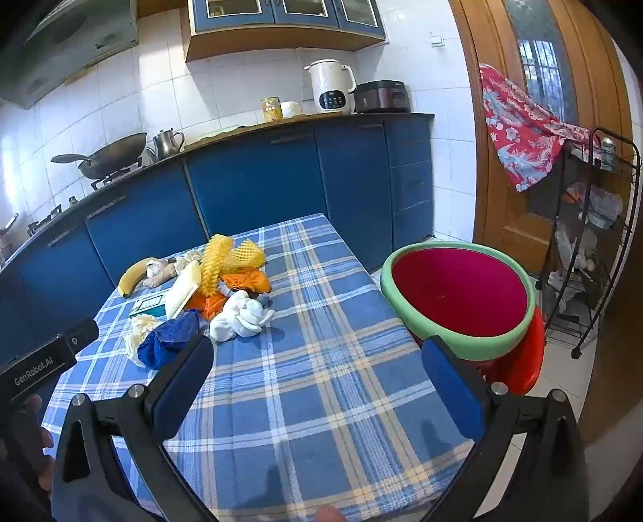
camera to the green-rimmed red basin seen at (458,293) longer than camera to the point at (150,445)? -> yes
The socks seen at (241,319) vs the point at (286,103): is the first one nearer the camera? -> yes
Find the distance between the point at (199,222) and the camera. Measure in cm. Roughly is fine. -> 72 centimetres
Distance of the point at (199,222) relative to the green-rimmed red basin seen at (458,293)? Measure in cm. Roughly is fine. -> 75 centimetres
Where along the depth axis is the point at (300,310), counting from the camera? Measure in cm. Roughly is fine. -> 30 centimetres
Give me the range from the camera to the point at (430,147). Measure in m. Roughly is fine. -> 1.21 metres
